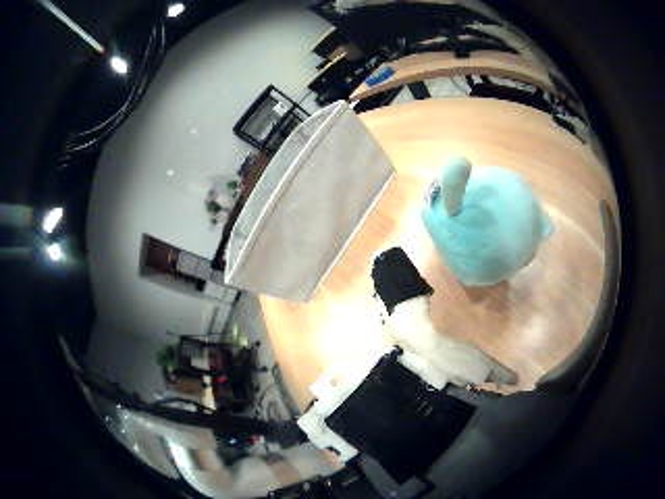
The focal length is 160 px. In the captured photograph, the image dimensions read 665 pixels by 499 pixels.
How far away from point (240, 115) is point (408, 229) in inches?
112.63

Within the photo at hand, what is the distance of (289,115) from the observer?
205.5 cm

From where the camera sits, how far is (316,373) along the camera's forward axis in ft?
0.736

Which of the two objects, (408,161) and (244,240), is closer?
(408,161)

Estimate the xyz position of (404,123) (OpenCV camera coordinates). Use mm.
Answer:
(181, -303, 304)

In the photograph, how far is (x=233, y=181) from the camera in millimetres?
2011

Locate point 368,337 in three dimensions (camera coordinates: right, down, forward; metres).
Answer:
(0.053, 0.128, 0.196)

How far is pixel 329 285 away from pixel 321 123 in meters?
0.332

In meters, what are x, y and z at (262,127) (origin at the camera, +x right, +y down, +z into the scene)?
(-1.087, -1.880, 2.007)

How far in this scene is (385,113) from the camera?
14.99 inches

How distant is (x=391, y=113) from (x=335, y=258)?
455mm

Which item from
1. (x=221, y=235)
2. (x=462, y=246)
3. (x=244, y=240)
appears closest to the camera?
(x=462, y=246)

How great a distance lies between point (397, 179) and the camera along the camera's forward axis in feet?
0.864

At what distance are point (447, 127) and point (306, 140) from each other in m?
0.338

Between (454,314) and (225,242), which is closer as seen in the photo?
(454,314)

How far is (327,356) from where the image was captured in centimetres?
22.6

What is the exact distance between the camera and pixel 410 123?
0.289m

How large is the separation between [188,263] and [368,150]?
3268 mm

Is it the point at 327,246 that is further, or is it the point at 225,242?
the point at 225,242

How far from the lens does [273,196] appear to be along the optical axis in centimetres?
18.9

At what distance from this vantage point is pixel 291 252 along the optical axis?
240mm

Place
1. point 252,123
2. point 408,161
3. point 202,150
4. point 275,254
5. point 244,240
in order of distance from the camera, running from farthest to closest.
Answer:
point 252,123 → point 202,150 → point 244,240 → point 408,161 → point 275,254

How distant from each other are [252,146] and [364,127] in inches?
102.29
